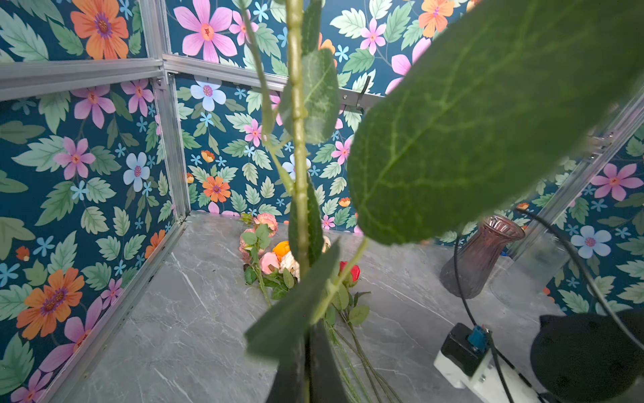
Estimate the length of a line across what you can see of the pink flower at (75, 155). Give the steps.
True size ≈ 7.1 cm
Endpoints: (65, 178), (83, 138)
Size in pixels = √((83 − 65)² + (178 − 138)²) = 44 px
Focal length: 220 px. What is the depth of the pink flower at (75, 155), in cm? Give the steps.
Distance = focal length × true size ÷ size in pixels = 220 × 7.1 ÷ 44 = 35.5 cm
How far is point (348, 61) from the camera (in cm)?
54.3
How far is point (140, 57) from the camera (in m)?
0.495
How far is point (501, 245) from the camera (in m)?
0.538
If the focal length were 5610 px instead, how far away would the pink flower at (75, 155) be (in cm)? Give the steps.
Distance = focal length × true size ÷ size in pixels = 5610 × 7.1 ÷ 44 = 905.2 cm
